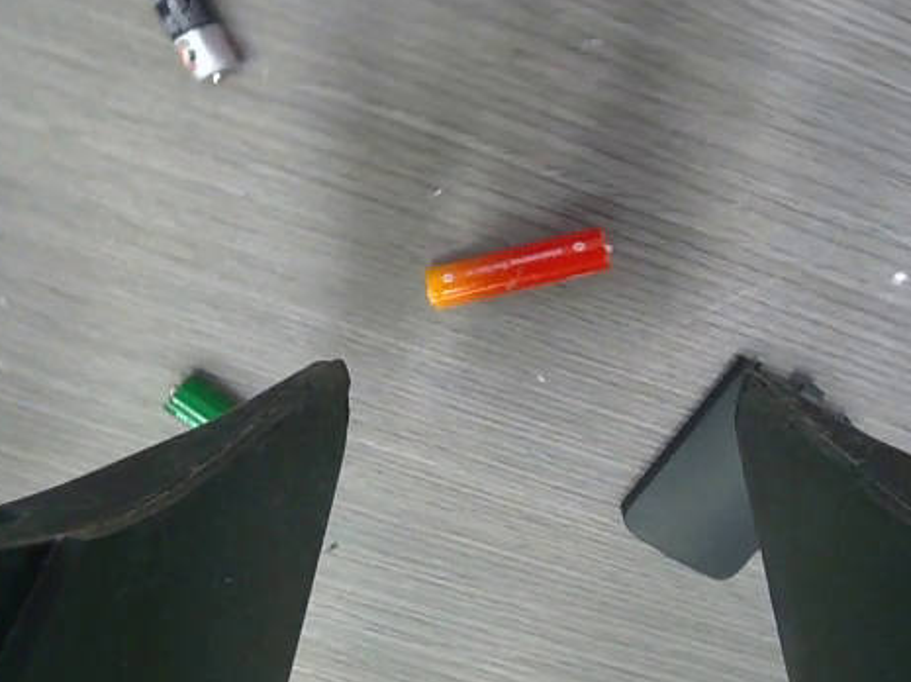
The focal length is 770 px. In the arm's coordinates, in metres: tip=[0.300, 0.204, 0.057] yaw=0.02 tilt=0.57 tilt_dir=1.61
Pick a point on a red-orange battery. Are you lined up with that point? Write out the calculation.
Red-orange battery: pixel (571, 255)
Spot straight below the gripper: (543, 313)
Offset right in the image ≈ 0.006 m
Offset up in the image ≈ 0.017 m
Image right, in the arm's axes = (cos(yaw), sin(yaw)) = (cos(0.02), sin(0.02)) = (1.000, 0.020)
Image up, in the arm's axes = (-sin(yaw), cos(yaw)) = (-0.020, 1.000)
Move = offset right * image right + offset up * image up = 0.006 * (1.000, 0.020) + 0.017 * (-0.020, 1.000) = (0.006, 0.017) m
Target = tip + move = (0.300, 0.204) + (0.006, 0.017) = (0.306, 0.221) m
Length of the move = sqrt(0.006^2 + 0.017^2) = 0.018 m
Lined up (within 0.02 m)? 0.018 < 0.02, so yes
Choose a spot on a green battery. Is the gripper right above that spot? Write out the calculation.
Green battery: pixel (194, 402)
Spot straight below the gripper: (543, 313)
Offset right in the image ≈ -0.084 m
Offset up in the image ≈ -0.021 m
Image right, in the arm's axes = (cos(yaw), sin(yaw)) = (cos(0.02), sin(0.02)) = (1.000, 0.020)
Image up, in the arm's axes = (-sin(yaw), cos(yaw)) = (-0.020, 1.000)
Move = offset right * image right + offset up * image up = -0.084 * (1.000, 0.020) + (-0.021) * (-0.020, 1.000) = (-0.084, -0.023) m
Target = tip + move = (0.300, 0.204) + (-0.084, -0.023) = (0.216, 0.181) m
Length of the move = sqrt((-0.084)^2 + (-0.023)^2) = 0.087 m
Lined up (within 0.02 m)? 0.087 >= 0.02, so no
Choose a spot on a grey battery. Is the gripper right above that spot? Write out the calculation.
Grey battery: pixel (204, 46)
Spot straight below the gripper: (543, 313)
Offset right in the image ≈ -0.070 m
Offset up in the image ≈ 0.061 m
Image right, in the arm's axes = (cos(yaw), sin(yaw)) = (cos(0.02), sin(0.02)) = (1.000, 0.020)
Image up, in the arm's axes = (-sin(yaw), cos(yaw)) = (-0.020, 1.000)
Move = offset right * image right + offset up * image up = -0.070 * (1.000, 0.020) + 0.061 * (-0.020, 1.000) = (-0.071, 0.060) m
Target = tip + move = (0.300, 0.204) + (-0.071, 0.060) = (0.229, 0.264) m
Length of the move = sqrt((-0.071)^2 + 0.060^2) = 0.093 m
Lined up (within 0.02 m)? 0.093 >= 0.02, so no
